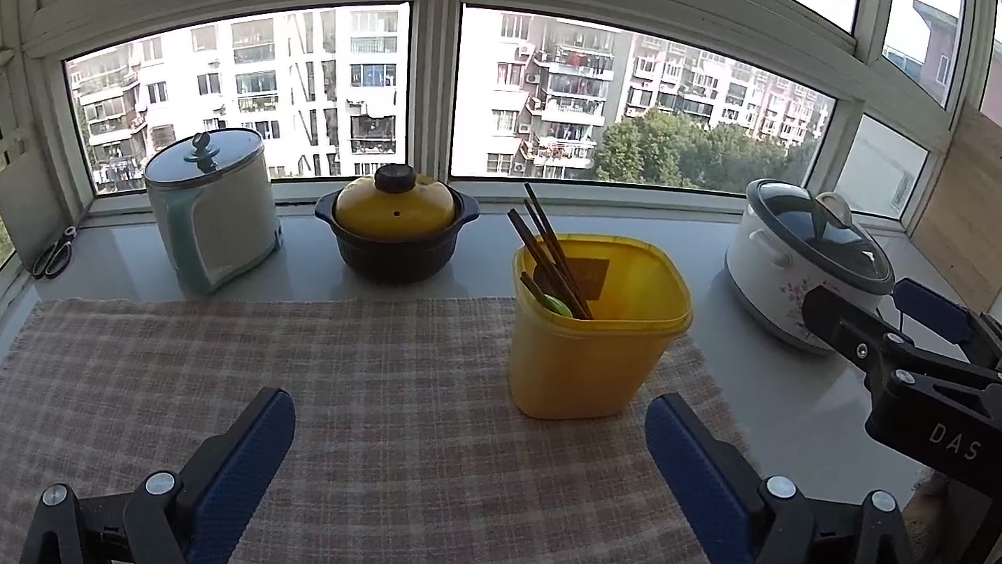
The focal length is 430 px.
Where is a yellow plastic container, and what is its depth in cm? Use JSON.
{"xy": [570, 368], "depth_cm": 32.2}
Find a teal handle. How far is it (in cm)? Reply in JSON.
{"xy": [177, 201], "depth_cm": 39.0}
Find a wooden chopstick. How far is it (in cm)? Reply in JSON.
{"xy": [551, 238], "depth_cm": 36.6}
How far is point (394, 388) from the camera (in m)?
0.40
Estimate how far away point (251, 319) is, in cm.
44.9
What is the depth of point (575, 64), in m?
0.59
